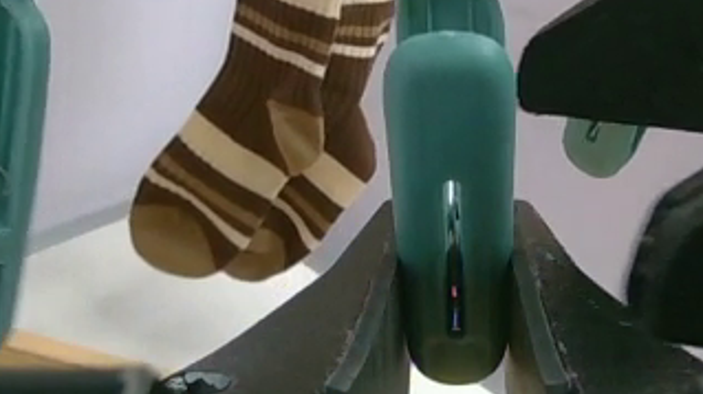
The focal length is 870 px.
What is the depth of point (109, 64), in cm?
69.5
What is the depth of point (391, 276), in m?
0.110
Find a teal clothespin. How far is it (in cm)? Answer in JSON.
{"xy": [448, 84], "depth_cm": 12.2}
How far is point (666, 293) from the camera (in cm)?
8.1
